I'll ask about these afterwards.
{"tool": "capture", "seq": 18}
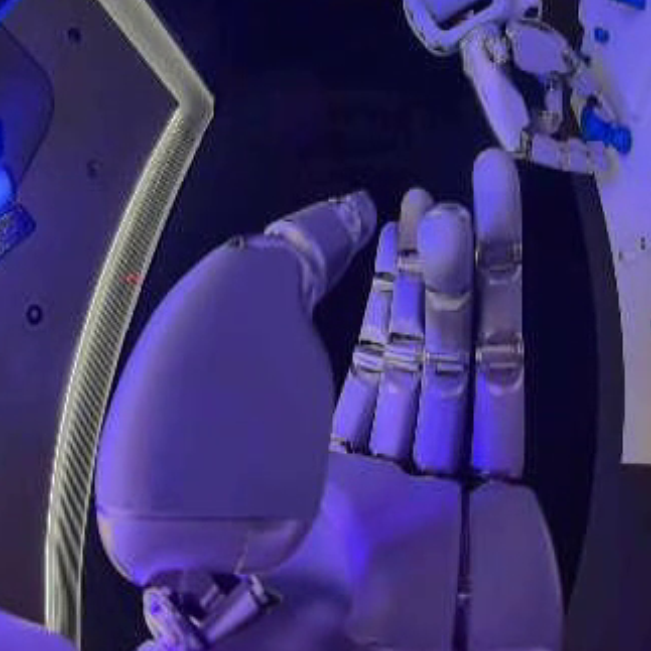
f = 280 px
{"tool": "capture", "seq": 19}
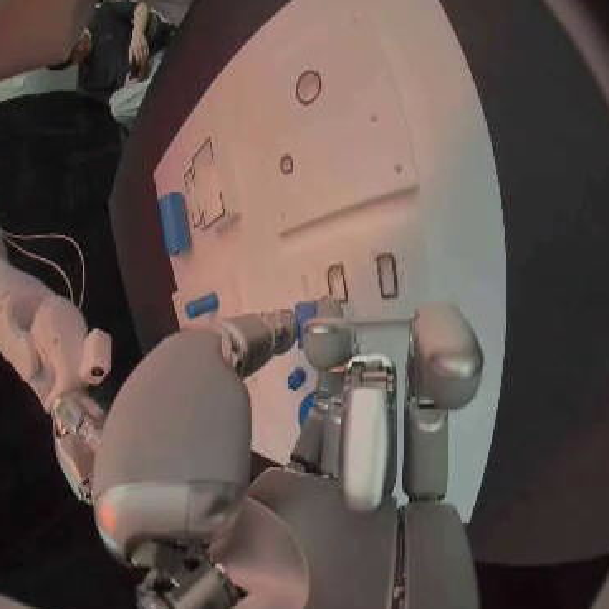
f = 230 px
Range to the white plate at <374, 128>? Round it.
I'd say 13cm.
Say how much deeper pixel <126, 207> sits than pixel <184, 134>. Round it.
Around 17cm deeper.
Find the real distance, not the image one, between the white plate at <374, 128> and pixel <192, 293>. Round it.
I get 27cm.
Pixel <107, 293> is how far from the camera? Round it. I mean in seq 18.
Somewhere near 116cm.
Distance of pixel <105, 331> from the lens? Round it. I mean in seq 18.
114cm.
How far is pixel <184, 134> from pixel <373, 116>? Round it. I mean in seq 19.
About 24cm.
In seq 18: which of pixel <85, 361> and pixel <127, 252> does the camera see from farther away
The farther one is pixel <127, 252>.
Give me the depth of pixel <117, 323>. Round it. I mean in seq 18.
Roughly 119cm.
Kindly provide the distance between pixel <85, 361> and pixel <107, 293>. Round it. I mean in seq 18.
Around 31cm, point to point.
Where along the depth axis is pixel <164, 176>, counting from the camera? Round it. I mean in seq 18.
The depth is 138cm.
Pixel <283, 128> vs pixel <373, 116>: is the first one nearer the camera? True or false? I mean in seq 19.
false
